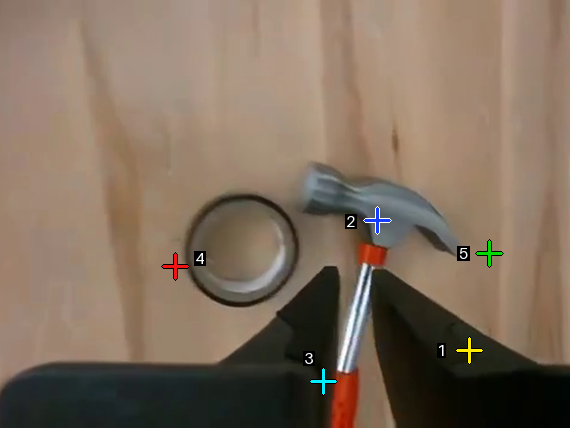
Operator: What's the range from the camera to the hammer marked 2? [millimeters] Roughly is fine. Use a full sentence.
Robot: Along the camera's viewing axis, the hammer marked 2 is 146 mm out.
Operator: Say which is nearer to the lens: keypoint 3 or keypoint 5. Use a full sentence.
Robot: Of keypoint 3 and keypoint 5, the shallower in depth is keypoint 3.
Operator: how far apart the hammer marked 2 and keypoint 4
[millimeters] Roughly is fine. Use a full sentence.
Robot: The direct distance between the hammer marked 2 and keypoint 4 works out to 79 mm.
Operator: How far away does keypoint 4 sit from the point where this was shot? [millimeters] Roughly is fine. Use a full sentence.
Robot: The camera is separated from keypoint 4 by 151 mm.
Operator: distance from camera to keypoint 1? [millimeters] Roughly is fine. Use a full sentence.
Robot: The estimated depth of keypoint 1 from the camera is 59 mm.
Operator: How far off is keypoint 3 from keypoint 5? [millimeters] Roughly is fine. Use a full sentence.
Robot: The distance from keypoint 5 to keypoint 3 is 147 mm.
